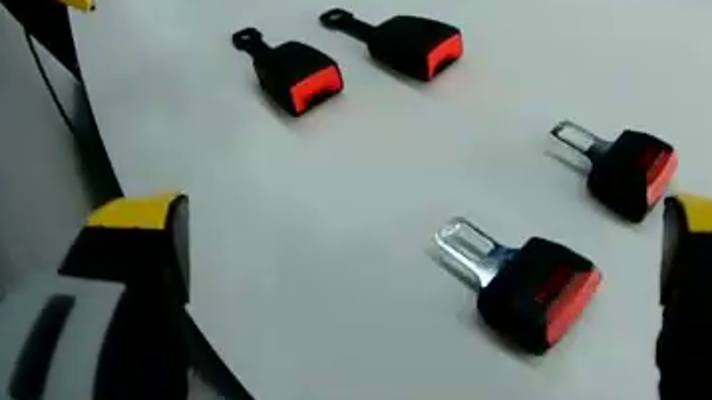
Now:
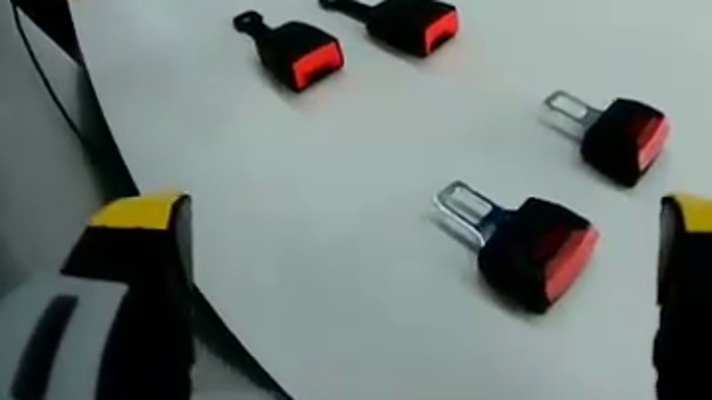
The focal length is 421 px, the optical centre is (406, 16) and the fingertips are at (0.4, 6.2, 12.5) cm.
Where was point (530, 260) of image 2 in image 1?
[532, 302]
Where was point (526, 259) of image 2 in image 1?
[527, 300]
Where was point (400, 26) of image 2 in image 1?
[403, 49]
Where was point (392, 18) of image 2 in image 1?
[395, 40]
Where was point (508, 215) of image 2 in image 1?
[510, 254]
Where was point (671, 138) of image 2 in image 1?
[678, 170]
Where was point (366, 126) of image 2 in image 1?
[367, 153]
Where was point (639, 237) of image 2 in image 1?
[644, 276]
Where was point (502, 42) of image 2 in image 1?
[507, 64]
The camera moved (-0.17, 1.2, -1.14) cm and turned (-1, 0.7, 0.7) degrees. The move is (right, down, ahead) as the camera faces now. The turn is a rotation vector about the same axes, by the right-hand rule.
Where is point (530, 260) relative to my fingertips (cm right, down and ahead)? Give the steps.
In image 1: (532, 302)
Lens distortion: too large to triangulate
Depth ≈ 16.5 cm
Right of the camera ≈ 5.8 cm
Down from the camera ≈ 11.3 cm
Offset = (right, down, depth) - fingertips = (5.8, 11.3, 16.5) - (0.4, 6.2, 12.5) = (5.4, 5.1, 4.0) cm
Between the fingers? no
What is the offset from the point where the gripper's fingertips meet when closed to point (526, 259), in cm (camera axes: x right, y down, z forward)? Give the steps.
In image 1: (527, 300)
Lens distortion: too large to triangulate
Depth ≈ 16.7 cm
Right of the camera ≈ 5.6 cm
Down from the camera ≈ 11.3 cm
Offset = (right, down, depth) - fingertips = (5.6, 11.3, 16.7) - (0.4, 6.2, 12.5) = (5.2, 5.1, 4.2) cm
Between the fingers? no
